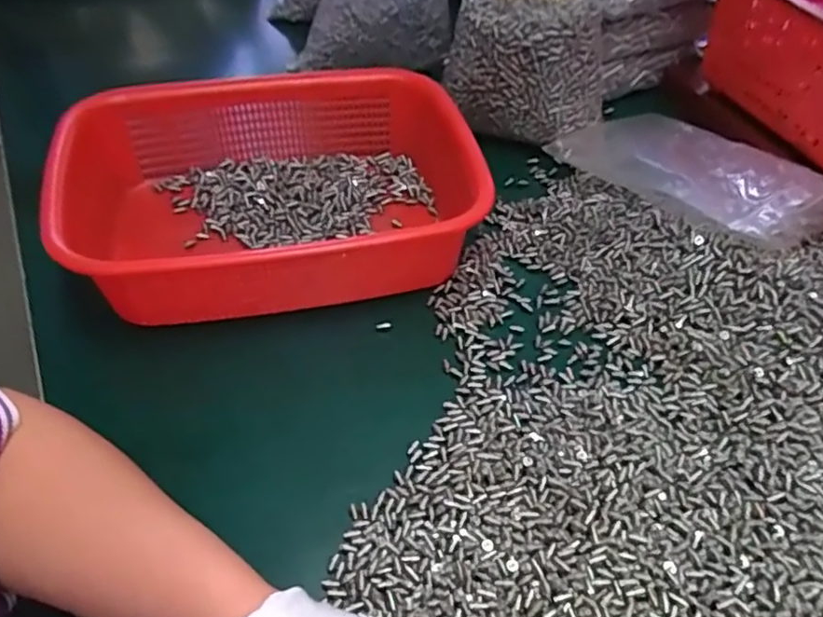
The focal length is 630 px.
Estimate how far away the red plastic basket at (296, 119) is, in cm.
46.8
